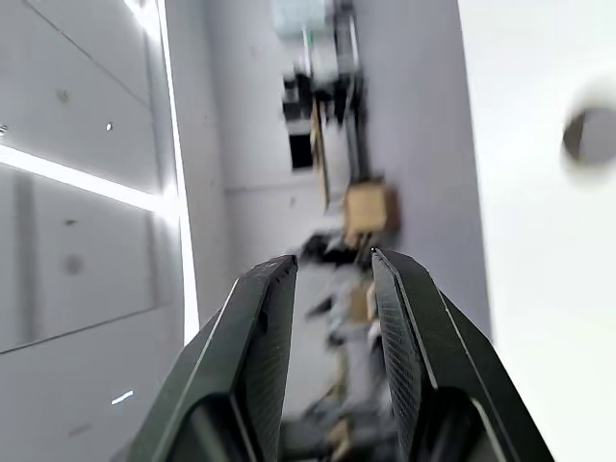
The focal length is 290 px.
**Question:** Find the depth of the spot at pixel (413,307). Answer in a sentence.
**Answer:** The spot at pixel (413,307) is at a depth of 6.4 cm.

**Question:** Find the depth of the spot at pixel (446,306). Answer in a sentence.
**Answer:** The photo places the spot at pixel (446,306) at a depth of 6.5 cm.

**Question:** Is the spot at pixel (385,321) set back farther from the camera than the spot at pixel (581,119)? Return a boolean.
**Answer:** False

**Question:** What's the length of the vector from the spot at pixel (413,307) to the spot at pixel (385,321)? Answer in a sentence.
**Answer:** The distance separating the spot at pixel (413,307) and the spot at pixel (385,321) is roughly 1.9 cm.

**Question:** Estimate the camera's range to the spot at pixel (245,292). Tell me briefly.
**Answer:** The depth of the spot at pixel (245,292) is 7.1 cm.

